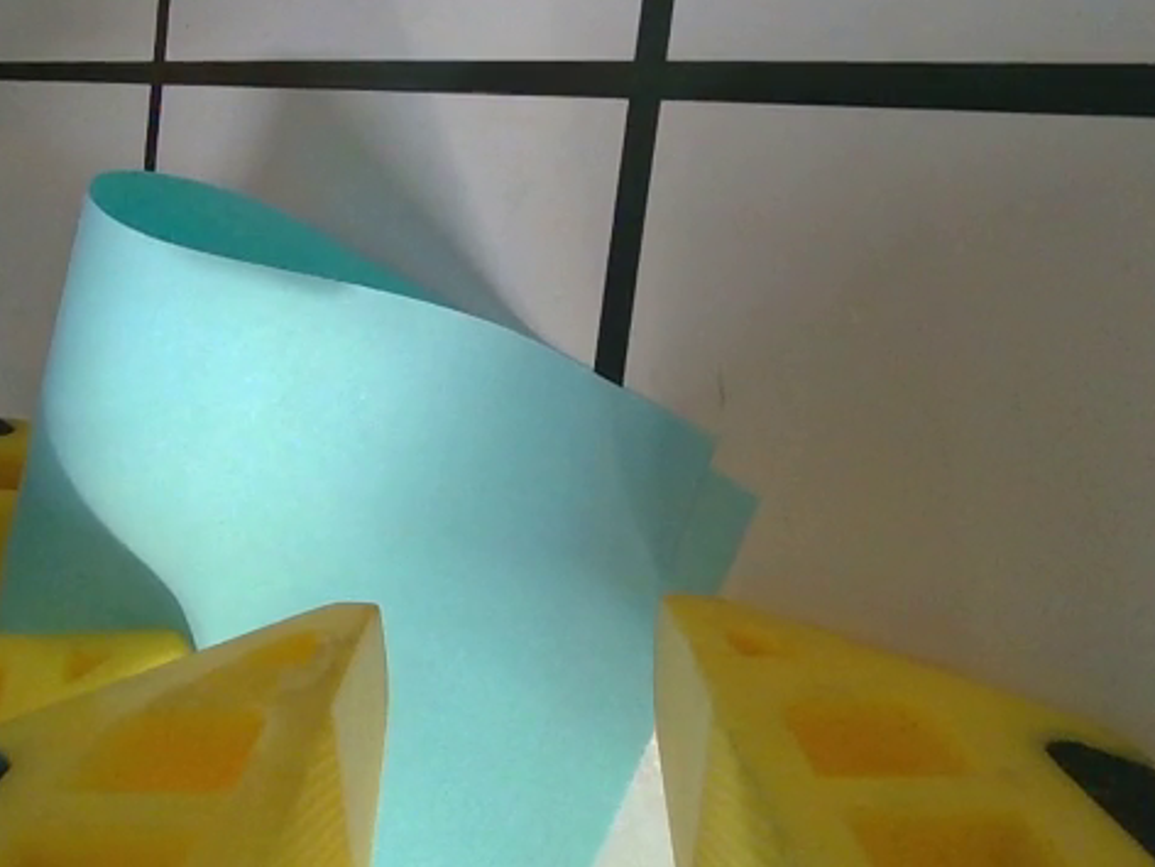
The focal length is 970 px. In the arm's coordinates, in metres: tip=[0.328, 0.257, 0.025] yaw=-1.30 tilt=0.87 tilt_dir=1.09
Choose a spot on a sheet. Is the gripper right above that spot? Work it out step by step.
Sheet: pixel (348, 451)
Where the gripper would land: (587, 625)
Offset right in the image ≈ -0.027 m
Offset up in the image ≈ 0.017 m
Image right, in the arm's axes = (cos(yaw), sin(yaw)) = (cos(-1.30), sin(-1.30)) = (0.267, -0.964)
Image up, in the arm's axes = (-sin(yaw), cos(yaw)) = (0.964, 0.267)
Move = offset right × image right + offset up × image up = -0.027 × (0.267, -0.964) + 0.017 × (0.964, 0.267) = (0.009, 0.031) m
Goal = tip + move = (0.328, 0.257) + (0.009, 0.031) = (0.337, 0.288) m
Distance to move = √(0.009² + 0.031²) = 0.032 m
Lined up (within 0.02 m)? 0.032 ≥ 0.02, so no
